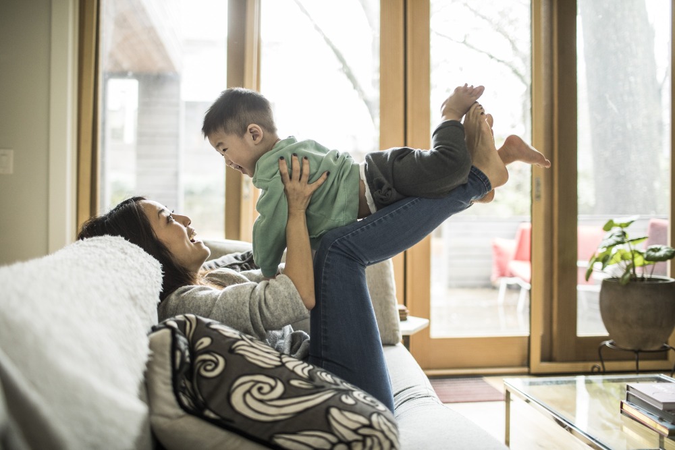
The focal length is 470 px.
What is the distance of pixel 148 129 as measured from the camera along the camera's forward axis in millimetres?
2746

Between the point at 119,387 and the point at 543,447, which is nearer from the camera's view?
the point at 119,387

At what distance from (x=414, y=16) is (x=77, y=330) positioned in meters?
2.67

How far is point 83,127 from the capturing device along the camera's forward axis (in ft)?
8.52

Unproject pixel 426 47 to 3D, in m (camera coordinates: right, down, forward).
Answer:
(0.53, -1.05, 2.76)

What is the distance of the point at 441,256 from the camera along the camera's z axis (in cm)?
296

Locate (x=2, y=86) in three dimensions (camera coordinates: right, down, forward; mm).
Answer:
(-1772, -735, 2467)

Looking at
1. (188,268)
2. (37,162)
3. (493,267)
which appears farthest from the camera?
(493,267)

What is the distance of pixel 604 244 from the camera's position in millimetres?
2475

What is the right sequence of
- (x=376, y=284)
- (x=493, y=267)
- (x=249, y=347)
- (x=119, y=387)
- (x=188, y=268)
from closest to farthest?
(x=119, y=387)
(x=249, y=347)
(x=188, y=268)
(x=376, y=284)
(x=493, y=267)

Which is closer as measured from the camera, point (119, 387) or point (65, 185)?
point (119, 387)

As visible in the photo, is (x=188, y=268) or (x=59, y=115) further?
(x=59, y=115)

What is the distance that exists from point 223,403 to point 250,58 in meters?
2.36

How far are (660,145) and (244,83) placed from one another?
8.48ft

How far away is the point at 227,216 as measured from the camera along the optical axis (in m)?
2.72

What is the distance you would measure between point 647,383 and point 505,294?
1.44 meters

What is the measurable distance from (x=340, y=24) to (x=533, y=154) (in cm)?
179

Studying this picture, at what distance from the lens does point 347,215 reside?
51.9 inches

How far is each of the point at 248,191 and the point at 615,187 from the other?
2.27 metres

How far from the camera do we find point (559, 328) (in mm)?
2889

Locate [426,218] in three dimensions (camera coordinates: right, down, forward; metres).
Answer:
(0.24, -0.02, 1.26)

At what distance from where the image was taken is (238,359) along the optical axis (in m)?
0.73

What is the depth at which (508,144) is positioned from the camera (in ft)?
4.80
